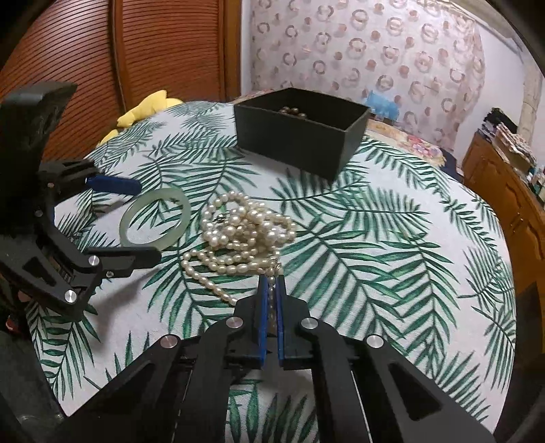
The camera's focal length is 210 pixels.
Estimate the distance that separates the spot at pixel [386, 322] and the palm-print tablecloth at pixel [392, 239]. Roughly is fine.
3 inches.
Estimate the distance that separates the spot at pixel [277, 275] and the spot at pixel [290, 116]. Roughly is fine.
6 inches.
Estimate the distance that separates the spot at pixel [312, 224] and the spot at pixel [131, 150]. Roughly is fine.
12 inches.
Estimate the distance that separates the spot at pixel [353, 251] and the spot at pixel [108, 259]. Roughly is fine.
7 inches.
